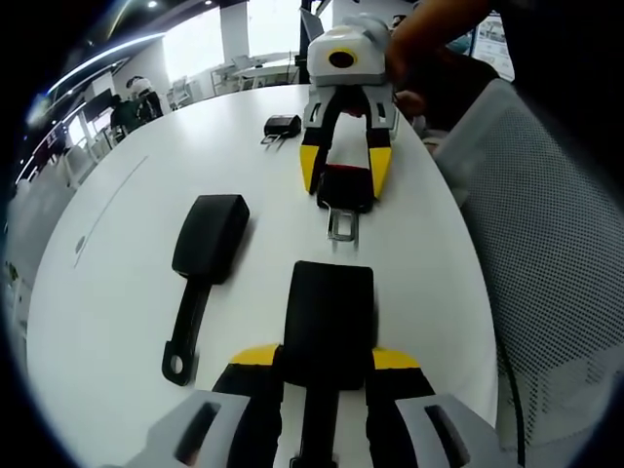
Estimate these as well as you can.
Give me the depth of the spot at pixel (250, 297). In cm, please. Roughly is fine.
14

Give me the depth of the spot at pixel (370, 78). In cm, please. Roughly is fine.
16

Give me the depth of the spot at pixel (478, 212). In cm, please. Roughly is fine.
18

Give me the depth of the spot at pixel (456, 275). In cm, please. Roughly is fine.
15

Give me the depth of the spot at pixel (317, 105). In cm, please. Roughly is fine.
19

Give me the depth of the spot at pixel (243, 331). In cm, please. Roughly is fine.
12

